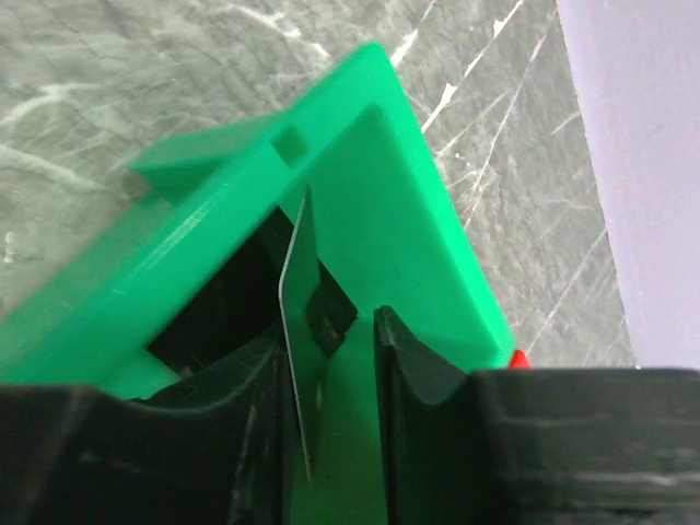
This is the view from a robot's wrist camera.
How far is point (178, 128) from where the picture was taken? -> about 0.143 m
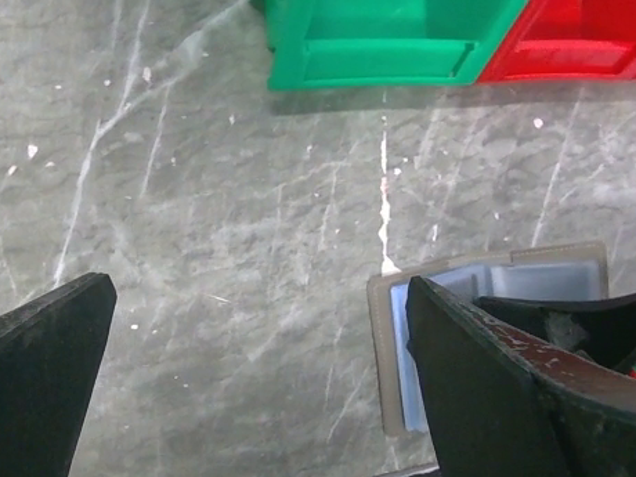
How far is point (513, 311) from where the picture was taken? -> about 0.327 m
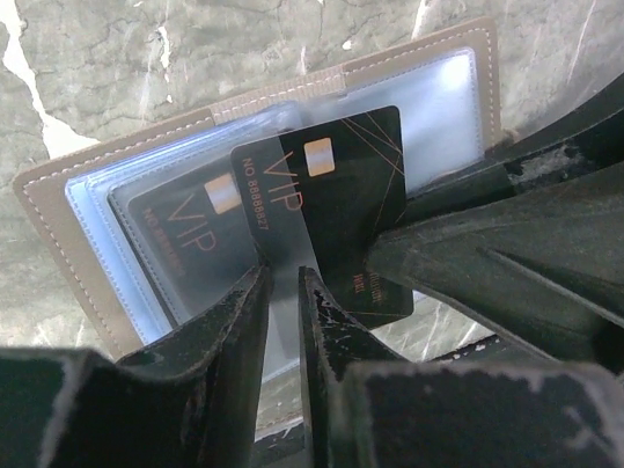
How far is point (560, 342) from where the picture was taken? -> about 0.140 m
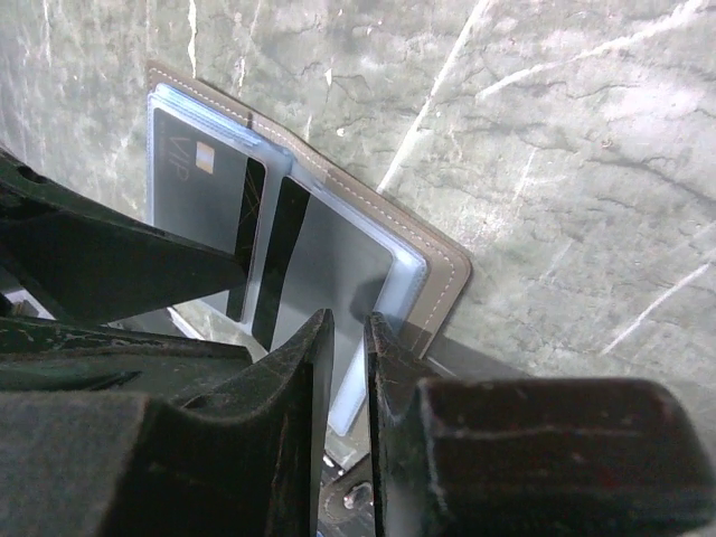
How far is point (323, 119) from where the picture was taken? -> about 0.149 m
